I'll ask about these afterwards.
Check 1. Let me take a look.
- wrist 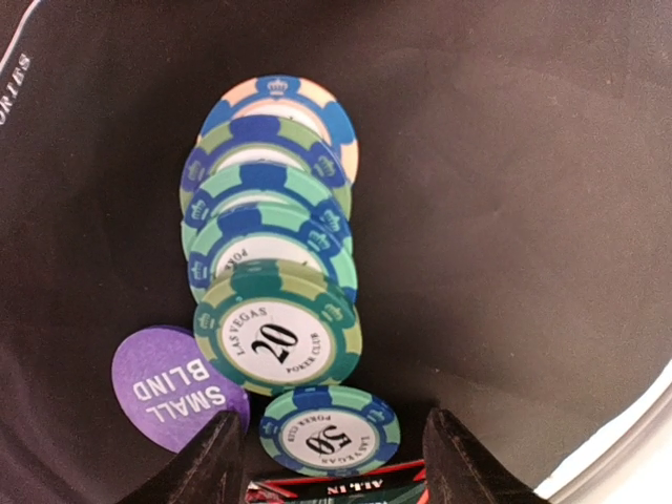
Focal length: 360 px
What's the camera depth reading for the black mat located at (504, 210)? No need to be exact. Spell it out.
Eight centimetres
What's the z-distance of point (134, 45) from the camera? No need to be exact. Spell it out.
Eight centimetres
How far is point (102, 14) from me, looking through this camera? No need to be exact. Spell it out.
Eight centimetres
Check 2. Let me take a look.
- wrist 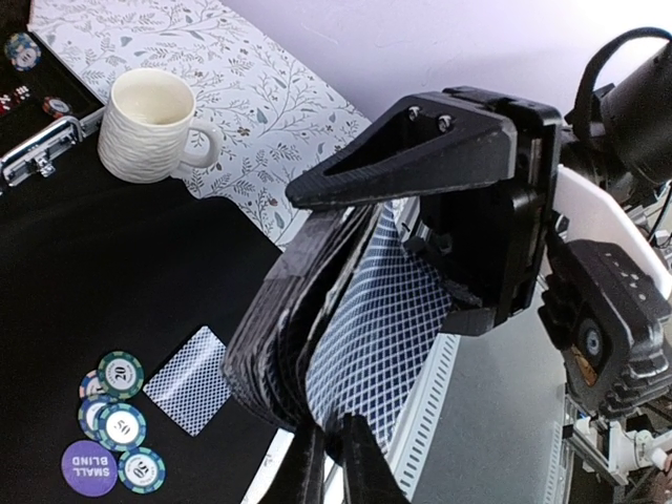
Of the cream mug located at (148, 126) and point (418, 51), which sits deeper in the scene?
Point (418, 51)
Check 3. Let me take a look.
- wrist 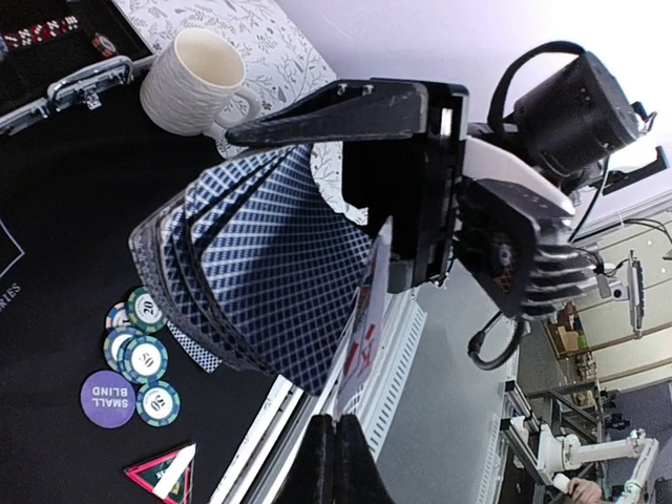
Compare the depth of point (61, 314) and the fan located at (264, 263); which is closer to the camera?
The fan located at (264, 263)
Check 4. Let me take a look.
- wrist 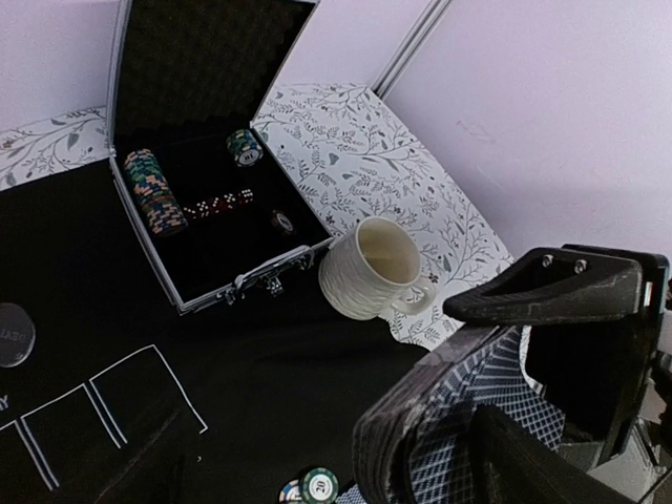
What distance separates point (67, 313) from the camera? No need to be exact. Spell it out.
Twenty-seven centimetres
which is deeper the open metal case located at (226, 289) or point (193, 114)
Point (193, 114)
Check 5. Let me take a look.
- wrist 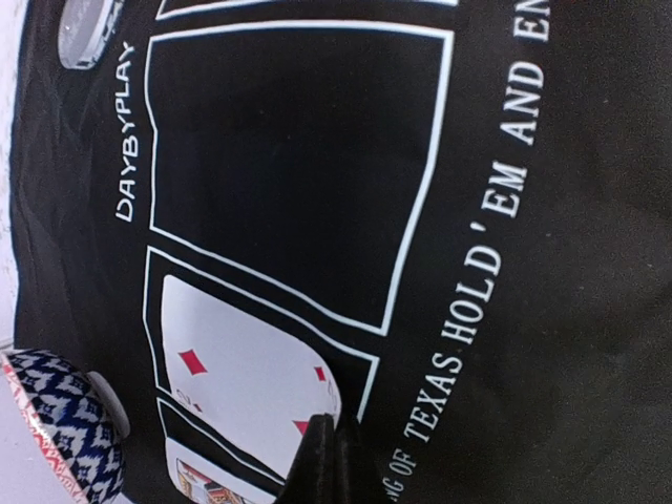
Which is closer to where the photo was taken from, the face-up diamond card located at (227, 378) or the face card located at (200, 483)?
The face-up diamond card
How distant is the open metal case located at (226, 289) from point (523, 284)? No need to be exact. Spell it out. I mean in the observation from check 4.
Twenty-seven centimetres
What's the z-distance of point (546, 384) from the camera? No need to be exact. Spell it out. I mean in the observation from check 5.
Seven centimetres
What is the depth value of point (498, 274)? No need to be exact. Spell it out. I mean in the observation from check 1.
Nine centimetres
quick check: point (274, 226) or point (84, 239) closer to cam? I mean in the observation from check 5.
Point (274, 226)
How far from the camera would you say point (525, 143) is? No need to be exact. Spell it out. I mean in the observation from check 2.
Twelve centimetres
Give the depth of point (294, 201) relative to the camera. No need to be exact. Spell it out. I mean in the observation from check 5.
Nine centimetres
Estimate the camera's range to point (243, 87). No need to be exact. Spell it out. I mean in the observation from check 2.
Fifty centimetres
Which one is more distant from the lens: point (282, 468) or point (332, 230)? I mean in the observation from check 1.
Point (282, 468)
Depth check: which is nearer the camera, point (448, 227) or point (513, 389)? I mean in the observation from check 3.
Point (448, 227)
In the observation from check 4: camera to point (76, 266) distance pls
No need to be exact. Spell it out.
Twenty-nine centimetres
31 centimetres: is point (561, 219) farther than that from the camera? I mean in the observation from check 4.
Yes
